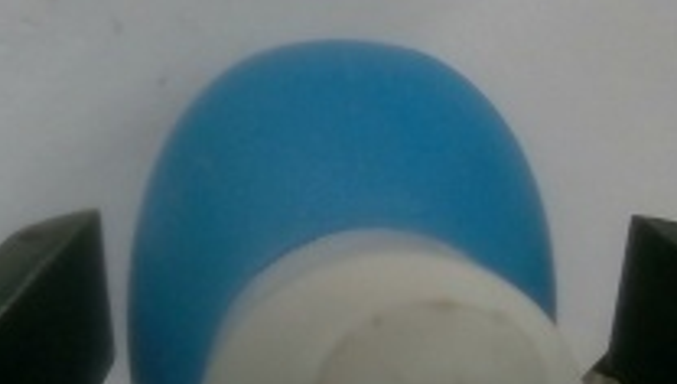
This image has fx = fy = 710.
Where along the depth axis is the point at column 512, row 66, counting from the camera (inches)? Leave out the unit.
9.6

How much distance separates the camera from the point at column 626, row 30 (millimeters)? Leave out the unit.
248

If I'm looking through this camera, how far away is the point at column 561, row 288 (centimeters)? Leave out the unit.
25.7

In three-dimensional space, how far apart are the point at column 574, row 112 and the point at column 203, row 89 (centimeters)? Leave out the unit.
12.6

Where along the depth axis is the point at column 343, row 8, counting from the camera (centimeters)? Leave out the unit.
23.5

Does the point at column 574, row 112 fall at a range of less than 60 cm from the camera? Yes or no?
Yes.

